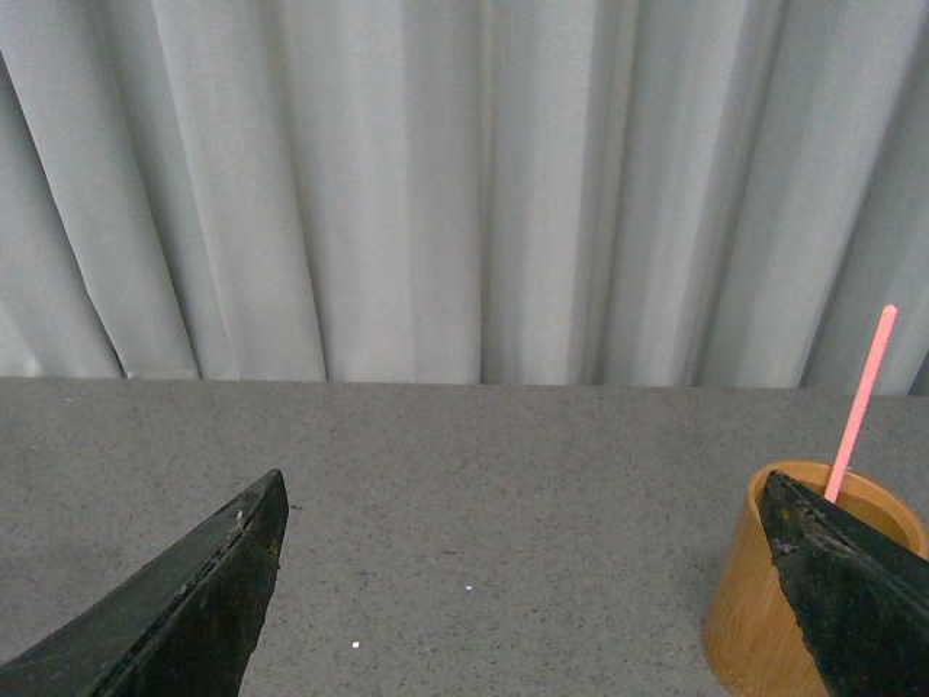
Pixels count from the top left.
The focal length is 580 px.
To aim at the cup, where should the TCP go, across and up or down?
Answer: 15 cm right, 25 cm down
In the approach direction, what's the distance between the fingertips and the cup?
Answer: 13 cm
